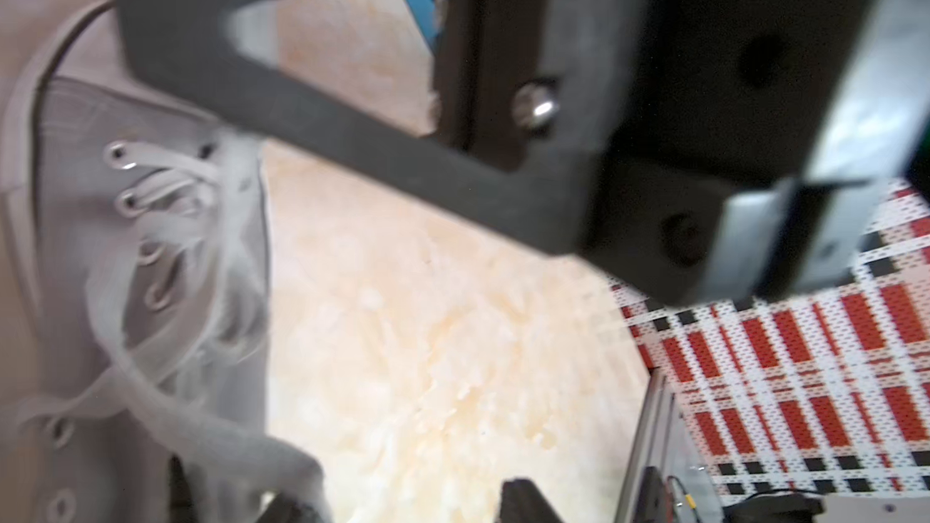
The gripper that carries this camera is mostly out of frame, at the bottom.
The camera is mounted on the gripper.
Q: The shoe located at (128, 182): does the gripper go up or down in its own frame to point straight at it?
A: Go up.
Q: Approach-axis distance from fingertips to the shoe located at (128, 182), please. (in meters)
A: 0.068 meters.
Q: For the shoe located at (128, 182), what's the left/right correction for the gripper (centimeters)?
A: About 8.7 centimeters to the left.
